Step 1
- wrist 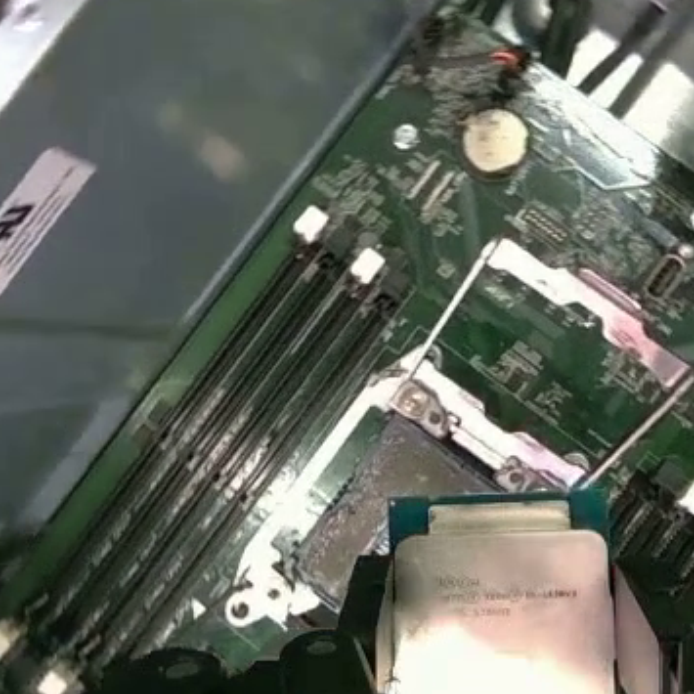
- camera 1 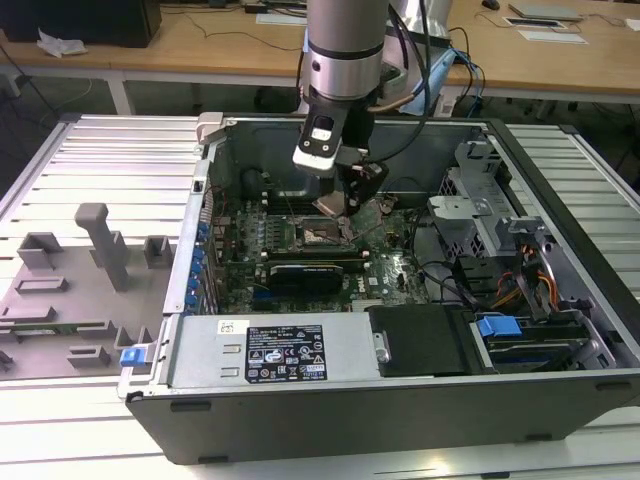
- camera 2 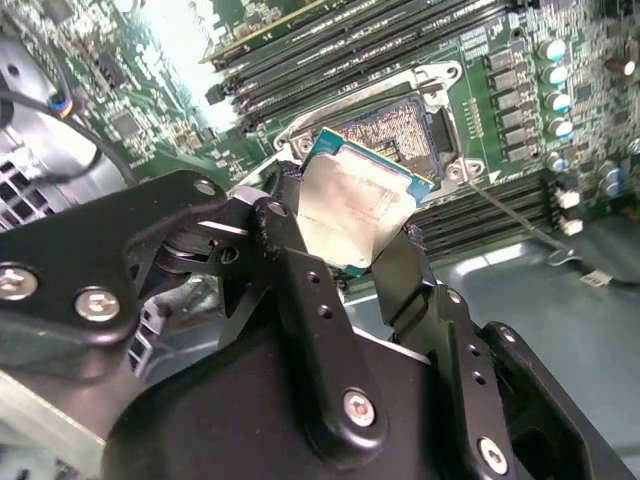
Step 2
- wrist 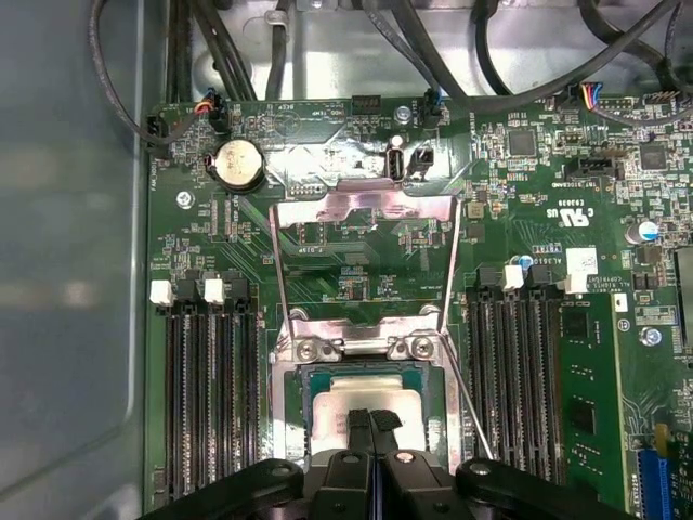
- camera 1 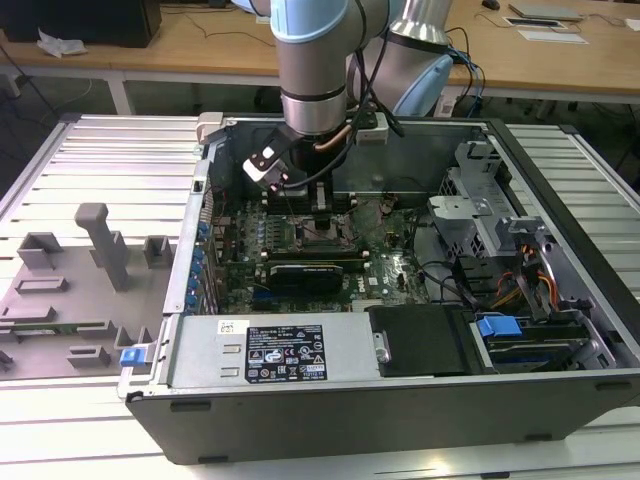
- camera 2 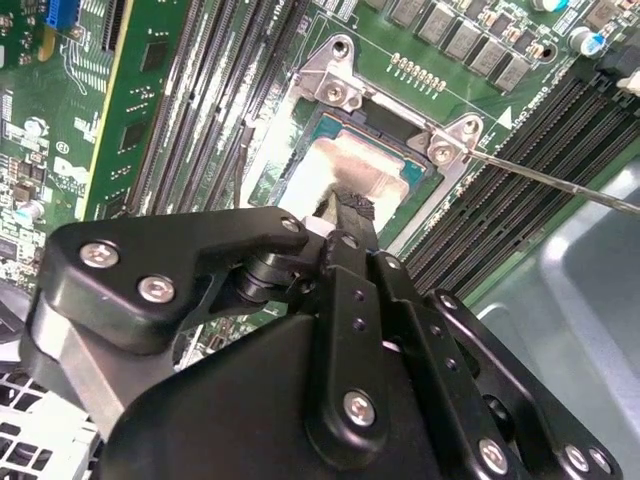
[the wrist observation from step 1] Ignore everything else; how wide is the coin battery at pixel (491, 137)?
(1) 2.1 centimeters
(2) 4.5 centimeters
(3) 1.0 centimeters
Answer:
1
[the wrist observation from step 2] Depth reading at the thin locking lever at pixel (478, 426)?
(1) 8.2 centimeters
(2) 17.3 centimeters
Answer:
2
